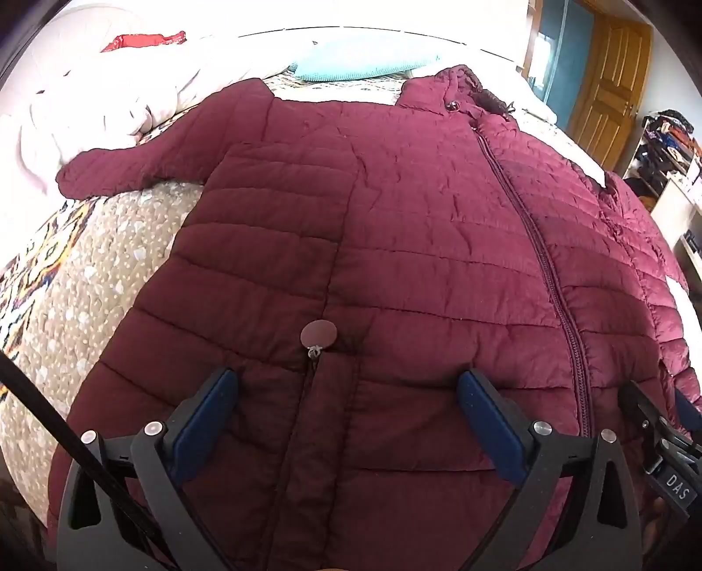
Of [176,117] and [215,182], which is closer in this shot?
[215,182]

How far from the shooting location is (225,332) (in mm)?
109

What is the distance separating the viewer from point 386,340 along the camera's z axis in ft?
0.370

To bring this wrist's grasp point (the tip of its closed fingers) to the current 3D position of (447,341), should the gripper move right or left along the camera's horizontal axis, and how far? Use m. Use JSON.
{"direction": "right", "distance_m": 0.044}

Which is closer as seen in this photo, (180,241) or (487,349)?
(487,349)

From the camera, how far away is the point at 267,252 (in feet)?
0.450

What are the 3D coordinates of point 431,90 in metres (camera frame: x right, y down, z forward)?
(0.129, -0.319, 0.321)

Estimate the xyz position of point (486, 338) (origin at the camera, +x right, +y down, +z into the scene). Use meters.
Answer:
(0.064, 0.021, 0.113)

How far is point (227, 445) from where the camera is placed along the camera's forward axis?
0.082 meters

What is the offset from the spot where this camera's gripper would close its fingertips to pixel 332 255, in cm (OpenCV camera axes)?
(-0.8, -5.5, 0.9)

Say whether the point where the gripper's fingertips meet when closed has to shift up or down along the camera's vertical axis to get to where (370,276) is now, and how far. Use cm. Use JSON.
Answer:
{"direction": "up", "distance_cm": 4.3}

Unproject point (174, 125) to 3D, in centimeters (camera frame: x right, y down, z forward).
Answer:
(-18.8, -18.1, 20.4)

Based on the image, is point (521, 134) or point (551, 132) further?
point (551, 132)

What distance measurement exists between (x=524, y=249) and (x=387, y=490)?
0.160 m

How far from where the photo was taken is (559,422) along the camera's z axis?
0.086 m

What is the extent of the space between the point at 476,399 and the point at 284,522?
0.083 metres

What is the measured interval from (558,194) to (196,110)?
38.5 cm

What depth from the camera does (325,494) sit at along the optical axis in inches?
2.95

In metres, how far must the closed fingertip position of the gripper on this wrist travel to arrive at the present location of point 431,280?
0.059

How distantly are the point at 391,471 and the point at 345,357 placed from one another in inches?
1.94

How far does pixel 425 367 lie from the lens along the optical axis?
106 mm

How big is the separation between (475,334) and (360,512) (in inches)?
3.55

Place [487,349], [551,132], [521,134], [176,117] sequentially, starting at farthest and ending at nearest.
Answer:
[551,132], [176,117], [521,134], [487,349]

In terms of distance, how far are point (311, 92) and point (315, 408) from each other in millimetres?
592

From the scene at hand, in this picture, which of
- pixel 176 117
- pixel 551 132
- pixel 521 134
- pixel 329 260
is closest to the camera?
pixel 329 260

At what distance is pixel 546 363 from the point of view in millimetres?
105

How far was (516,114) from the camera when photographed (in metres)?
0.570
